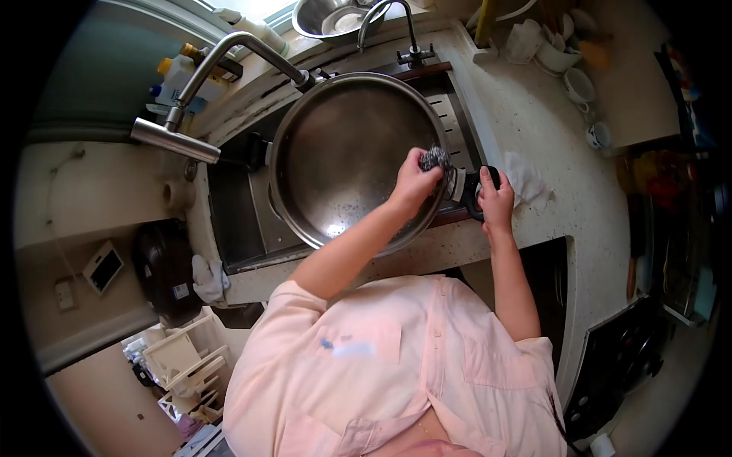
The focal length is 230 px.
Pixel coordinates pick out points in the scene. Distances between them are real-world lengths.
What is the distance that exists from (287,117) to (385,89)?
20.6cm

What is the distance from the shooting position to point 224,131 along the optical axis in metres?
0.588

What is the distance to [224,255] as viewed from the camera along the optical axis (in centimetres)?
66.0

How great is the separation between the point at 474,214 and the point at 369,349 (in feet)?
0.878

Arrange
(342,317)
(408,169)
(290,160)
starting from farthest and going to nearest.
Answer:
(290,160), (408,169), (342,317)

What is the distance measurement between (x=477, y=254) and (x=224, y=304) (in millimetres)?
785

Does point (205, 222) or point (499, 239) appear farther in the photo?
point (205, 222)

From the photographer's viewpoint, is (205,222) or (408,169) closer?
(408,169)

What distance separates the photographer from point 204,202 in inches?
25.22

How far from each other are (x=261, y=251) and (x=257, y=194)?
0.721ft

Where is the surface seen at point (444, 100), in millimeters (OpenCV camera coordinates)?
(188, -337, 503)

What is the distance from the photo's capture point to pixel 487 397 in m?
0.177

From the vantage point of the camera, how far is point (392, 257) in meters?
0.513

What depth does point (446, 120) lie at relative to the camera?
1.674 feet

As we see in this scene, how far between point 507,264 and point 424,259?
21.0 centimetres

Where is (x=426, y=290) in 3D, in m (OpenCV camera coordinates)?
(0.088, 0.092, 0.357)

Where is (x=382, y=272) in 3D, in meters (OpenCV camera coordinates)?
(0.026, 0.090, 0.523)

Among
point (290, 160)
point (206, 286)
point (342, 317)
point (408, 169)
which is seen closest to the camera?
point (342, 317)

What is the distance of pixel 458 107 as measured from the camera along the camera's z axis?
0.498m

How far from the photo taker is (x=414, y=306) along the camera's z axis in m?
0.318

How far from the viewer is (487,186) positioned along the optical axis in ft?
1.096

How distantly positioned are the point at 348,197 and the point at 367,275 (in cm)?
18.1
